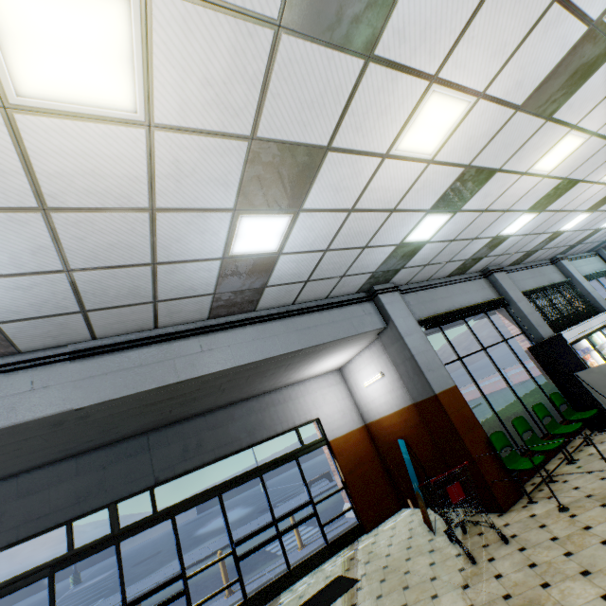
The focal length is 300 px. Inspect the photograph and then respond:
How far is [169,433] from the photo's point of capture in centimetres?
704

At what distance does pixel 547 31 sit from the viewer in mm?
3170

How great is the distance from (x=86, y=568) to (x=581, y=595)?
5909 centimetres

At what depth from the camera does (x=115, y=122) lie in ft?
7.70

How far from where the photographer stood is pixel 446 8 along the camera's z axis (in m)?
2.58

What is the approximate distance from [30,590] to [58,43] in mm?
61542

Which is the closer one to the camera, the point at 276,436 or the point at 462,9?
the point at 462,9

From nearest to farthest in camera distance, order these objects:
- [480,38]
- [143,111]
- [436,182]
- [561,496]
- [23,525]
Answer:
[143,111] → [480,38] → [436,182] → [561,496] → [23,525]

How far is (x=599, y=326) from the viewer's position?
862cm

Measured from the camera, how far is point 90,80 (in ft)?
6.82

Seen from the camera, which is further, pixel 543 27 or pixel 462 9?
pixel 543 27

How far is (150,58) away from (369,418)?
28.8 ft

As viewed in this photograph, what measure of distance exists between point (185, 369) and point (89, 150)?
347 centimetres

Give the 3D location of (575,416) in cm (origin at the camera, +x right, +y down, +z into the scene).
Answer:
(643, 267, 716)

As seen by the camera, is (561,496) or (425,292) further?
(425,292)

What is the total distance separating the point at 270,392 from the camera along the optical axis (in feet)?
27.6

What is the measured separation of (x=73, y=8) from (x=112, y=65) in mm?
310

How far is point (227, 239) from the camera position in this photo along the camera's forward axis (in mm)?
3965

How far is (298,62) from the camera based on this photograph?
2494 mm

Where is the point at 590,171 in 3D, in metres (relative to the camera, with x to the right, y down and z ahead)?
(6.32, -2.89, 6.67)

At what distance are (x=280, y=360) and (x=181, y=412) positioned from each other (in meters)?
2.54

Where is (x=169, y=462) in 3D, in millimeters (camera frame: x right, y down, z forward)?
(-2959, 3548, 6738)

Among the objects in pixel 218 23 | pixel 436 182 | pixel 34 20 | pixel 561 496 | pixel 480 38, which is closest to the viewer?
pixel 34 20
